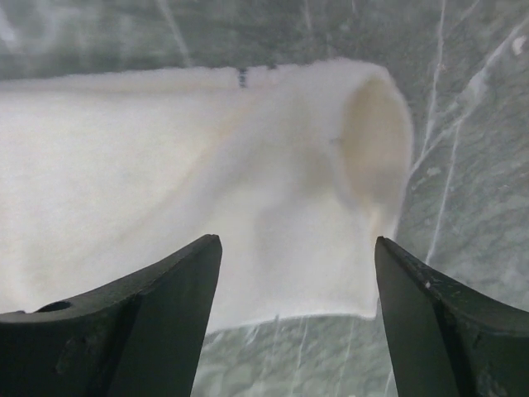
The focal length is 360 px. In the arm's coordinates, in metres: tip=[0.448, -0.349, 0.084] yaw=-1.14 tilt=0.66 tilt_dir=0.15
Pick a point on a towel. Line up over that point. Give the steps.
Towel: pixel (131, 161)
Spot straight below the gripper: (279, 204)
Error right in the image ≈ -0.078 m
Error up in the image ≈ 0.026 m
Image right, in the arm's axes = (cos(yaw), sin(yaw)) = (cos(-1.14), sin(-1.14)) = (0.418, -0.909)
Image up, in the arm's axes = (-sin(yaw), cos(yaw)) = (0.909, 0.418)
Move = error right · image right + error up · image up = -0.078 · (0.418, -0.909) + 0.026 · (0.909, 0.418) = (-0.009, 0.082) m
Target = tip + move = (0.448, -0.349) + (-0.009, 0.082) = (0.439, -0.267) m
Distance to move = √((-0.009)² + 0.082²) = 0.082 m
Lined up to begin with (within 0.02 m)? 0.082 ≥ 0.02, so no
